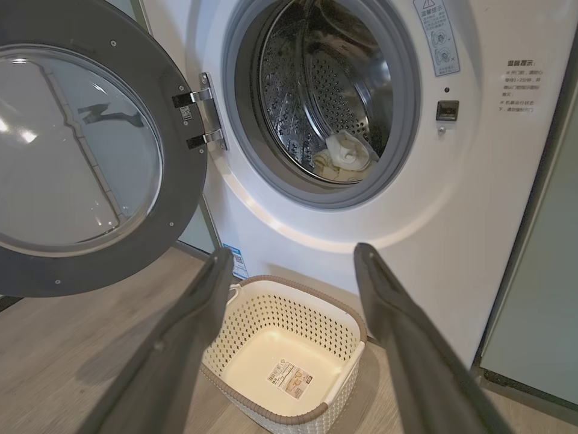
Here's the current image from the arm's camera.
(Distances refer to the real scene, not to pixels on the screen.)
<question>I'd like to know the distance between pixel 230,29 and pixel 418,25. Tell me briefly.</question>
<answer>I get 0.264 m.</answer>
<question>Pixel 418,25 is how far from the camera? Tell me briefly.</question>
<answer>The camera is 0.290 m from pixel 418,25.</answer>
<question>Pixel 462,18 vs pixel 90,183: is the first one nearer the camera?</question>
<answer>Yes</answer>
<question>From where the camera is, is pixel 312,38 the more distant one compared to pixel 231,122?</question>
<answer>Yes</answer>
<question>Depth check: is pixel 230,29 in front of pixel 85,268 from the camera's point of view?</question>
<answer>Yes</answer>
